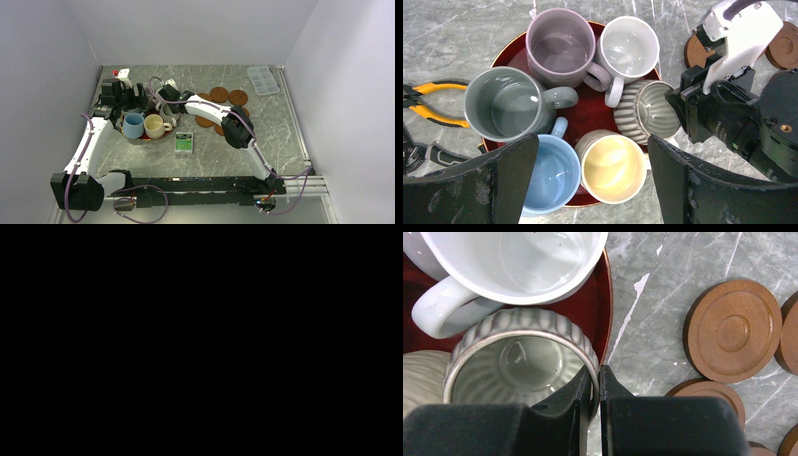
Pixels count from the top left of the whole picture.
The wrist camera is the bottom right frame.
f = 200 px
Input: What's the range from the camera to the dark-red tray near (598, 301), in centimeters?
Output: approximately 19.1 cm
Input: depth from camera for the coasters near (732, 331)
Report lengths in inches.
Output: approximately 8.5 in
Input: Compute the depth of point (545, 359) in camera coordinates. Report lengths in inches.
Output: approximately 6.9 in
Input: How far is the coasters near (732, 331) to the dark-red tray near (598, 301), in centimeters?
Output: approximately 14.9 cm
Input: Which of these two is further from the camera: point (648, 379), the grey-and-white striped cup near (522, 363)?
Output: point (648, 379)
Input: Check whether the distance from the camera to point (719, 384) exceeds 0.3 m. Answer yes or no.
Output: no
